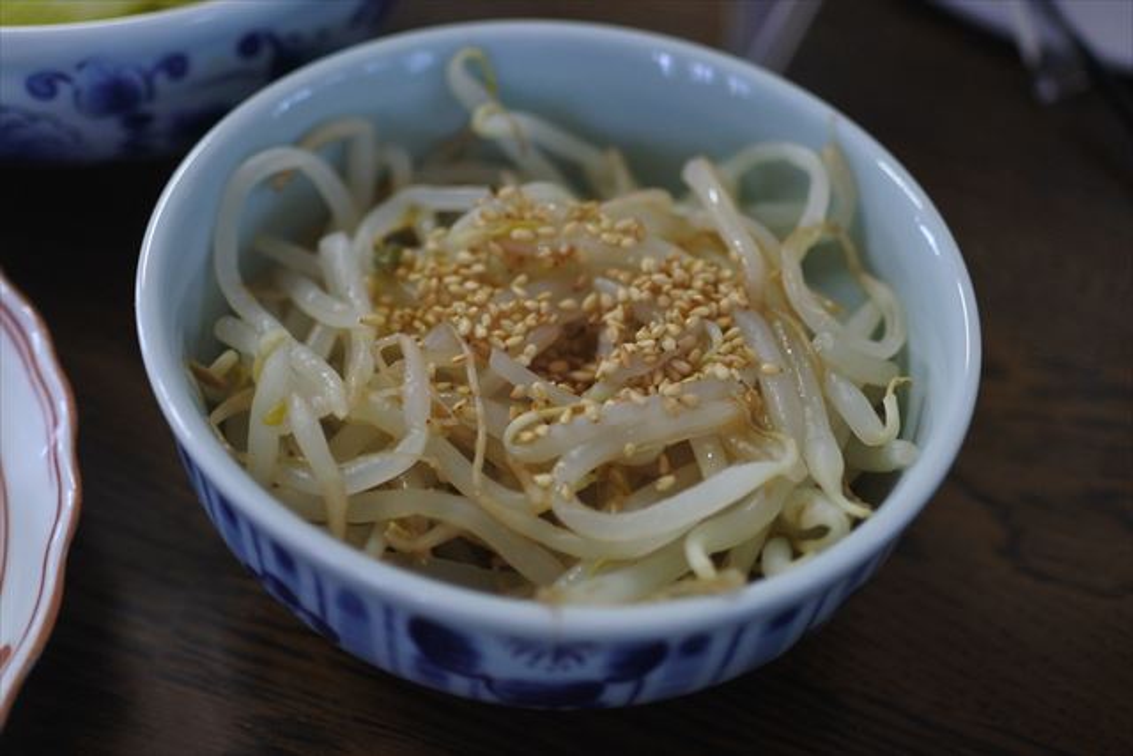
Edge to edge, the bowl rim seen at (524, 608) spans 113 mm.
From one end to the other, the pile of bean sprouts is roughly 105 mm.
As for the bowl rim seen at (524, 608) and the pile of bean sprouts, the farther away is the pile of bean sprouts.
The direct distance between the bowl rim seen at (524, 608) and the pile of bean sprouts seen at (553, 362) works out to 63 mm.
